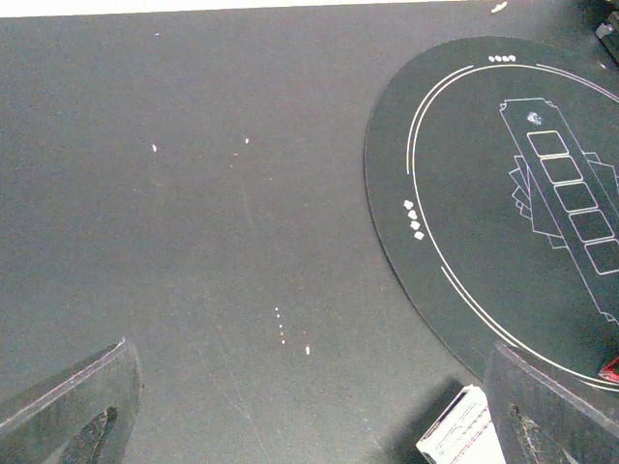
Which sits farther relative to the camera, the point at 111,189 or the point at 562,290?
the point at 562,290

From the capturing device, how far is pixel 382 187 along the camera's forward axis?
0.37 metres

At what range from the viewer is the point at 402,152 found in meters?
0.40

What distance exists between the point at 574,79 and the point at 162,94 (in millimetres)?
518

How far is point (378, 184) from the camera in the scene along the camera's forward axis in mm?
374

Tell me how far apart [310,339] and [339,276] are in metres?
0.06

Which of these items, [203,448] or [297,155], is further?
[297,155]

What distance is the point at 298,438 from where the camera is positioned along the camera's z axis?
27.5 centimetres

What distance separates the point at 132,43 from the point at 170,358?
322 millimetres

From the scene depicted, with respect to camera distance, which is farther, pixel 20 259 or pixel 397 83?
pixel 397 83

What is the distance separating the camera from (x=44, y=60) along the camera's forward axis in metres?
0.36

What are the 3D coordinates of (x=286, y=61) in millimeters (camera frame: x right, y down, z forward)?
(-26, -192, 418)

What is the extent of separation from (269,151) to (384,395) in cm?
24.0

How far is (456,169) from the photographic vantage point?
0.40 metres

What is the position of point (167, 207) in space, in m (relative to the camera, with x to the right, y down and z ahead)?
(-0.123, -0.024, 0.327)

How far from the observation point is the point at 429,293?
338 millimetres

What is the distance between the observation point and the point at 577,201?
1.353 feet

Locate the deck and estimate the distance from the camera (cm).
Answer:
(463, 437), 26.9 cm
